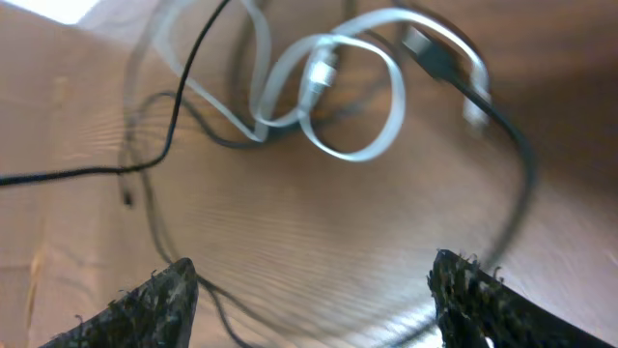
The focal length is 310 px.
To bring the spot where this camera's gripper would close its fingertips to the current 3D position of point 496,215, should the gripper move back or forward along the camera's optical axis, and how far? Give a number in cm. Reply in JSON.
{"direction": "forward", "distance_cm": 6.7}

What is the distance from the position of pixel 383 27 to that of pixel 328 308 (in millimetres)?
200

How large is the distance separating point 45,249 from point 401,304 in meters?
0.86

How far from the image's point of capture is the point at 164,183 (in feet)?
1.28

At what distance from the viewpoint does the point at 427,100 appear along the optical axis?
0.19 m

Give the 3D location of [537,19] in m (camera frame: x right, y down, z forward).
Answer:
(0.118, -0.078, 0.158)

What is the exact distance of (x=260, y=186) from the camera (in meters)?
0.28

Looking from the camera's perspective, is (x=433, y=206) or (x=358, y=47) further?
(x=358, y=47)

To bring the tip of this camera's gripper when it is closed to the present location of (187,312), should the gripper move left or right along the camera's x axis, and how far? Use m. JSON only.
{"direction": "left", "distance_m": 0.034}

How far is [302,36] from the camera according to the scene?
0.859 ft

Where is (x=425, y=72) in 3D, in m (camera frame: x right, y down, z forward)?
(0.074, -0.062, 0.193)

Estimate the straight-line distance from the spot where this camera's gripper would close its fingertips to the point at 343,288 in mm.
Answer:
132

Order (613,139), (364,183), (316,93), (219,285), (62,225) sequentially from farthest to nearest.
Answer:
(62,225) > (219,285) > (316,93) > (364,183) > (613,139)

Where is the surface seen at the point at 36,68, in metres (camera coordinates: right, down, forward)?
(-0.653, -0.253, 0.751)

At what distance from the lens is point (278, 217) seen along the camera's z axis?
0.26 m

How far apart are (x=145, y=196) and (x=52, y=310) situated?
46.1 centimetres

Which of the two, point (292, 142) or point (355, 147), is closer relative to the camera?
point (355, 147)

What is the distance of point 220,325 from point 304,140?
194 millimetres

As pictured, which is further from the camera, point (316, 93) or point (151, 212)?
point (151, 212)

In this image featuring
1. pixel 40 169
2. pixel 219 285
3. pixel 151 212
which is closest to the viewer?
pixel 219 285

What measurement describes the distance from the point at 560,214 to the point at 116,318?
0.18 meters

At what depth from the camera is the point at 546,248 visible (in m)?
0.15

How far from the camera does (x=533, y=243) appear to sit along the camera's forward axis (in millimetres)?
151

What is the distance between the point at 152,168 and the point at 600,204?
43.7cm

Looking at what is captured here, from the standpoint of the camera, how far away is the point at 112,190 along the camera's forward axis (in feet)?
1.63

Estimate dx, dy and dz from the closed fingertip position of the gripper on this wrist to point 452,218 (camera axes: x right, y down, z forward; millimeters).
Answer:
(83, -9, 81)

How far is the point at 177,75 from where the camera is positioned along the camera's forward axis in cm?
39.4
